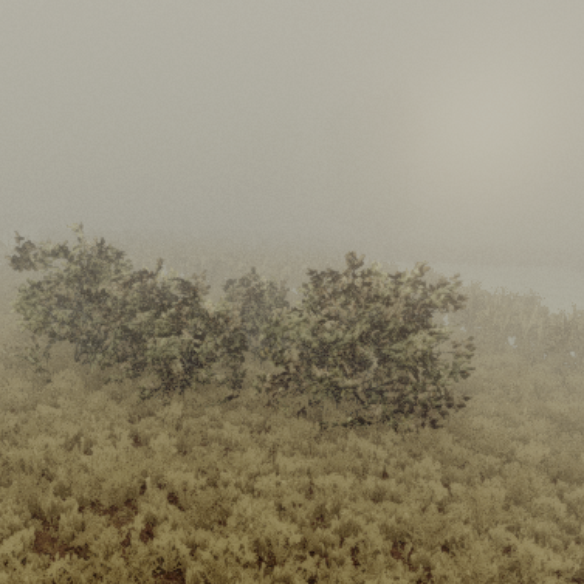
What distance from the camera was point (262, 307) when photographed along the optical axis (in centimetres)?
1397

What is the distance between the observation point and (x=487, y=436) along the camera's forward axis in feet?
32.7

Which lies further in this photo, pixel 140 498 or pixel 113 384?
pixel 113 384

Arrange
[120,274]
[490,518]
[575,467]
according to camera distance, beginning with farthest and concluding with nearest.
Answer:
[120,274], [575,467], [490,518]

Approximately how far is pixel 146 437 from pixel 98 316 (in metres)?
4.06

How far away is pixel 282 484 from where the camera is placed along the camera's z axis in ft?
24.7

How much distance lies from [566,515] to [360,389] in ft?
12.8

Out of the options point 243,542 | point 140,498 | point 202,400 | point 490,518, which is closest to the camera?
point 243,542

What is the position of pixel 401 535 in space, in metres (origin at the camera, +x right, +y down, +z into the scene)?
(1.57, 3.55, 7.10)

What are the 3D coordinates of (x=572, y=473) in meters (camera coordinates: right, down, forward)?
(4.77, 3.18, 8.94)

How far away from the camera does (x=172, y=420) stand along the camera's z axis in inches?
383

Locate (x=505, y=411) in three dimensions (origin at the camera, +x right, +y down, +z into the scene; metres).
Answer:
(4.77, 2.78, 11.75)

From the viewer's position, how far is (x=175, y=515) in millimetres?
6603

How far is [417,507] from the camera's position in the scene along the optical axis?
24.7 ft

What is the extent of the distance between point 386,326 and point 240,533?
5.53 metres

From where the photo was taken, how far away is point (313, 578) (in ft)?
20.0

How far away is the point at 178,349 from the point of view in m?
10.4

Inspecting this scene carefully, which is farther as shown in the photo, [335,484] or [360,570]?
[335,484]

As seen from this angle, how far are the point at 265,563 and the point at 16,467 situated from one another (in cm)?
425

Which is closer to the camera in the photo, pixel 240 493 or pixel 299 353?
pixel 240 493

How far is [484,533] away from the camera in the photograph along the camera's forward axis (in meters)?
7.24

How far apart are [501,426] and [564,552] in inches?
148
